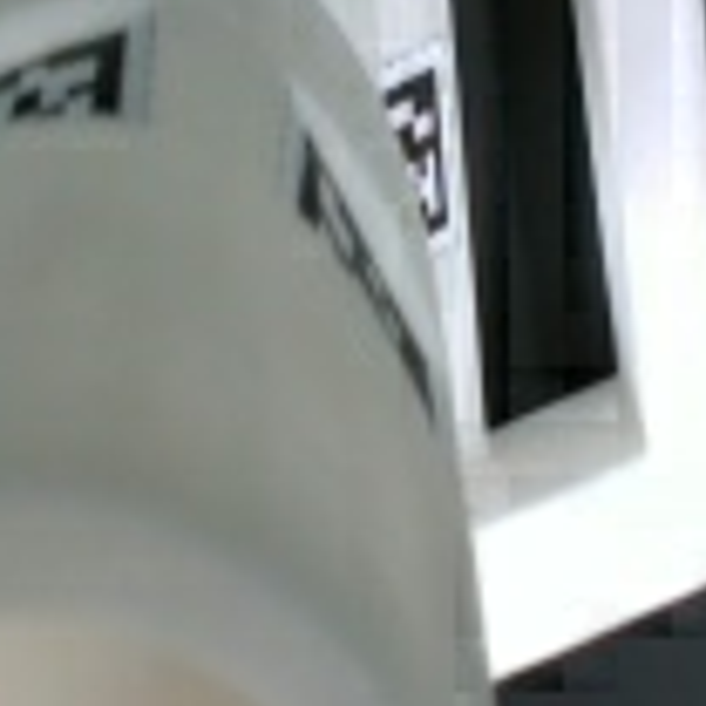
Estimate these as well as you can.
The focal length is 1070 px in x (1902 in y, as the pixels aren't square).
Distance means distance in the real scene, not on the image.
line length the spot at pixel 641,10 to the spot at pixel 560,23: 3.3 cm
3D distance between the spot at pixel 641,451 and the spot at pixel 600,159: 3.6 cm
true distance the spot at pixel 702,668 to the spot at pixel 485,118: 9.5 cm
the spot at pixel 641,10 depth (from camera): 20.6 cm
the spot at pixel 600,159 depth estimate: 22.4 cm
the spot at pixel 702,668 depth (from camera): 26.1 cm
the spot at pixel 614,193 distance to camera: 21.6 cm
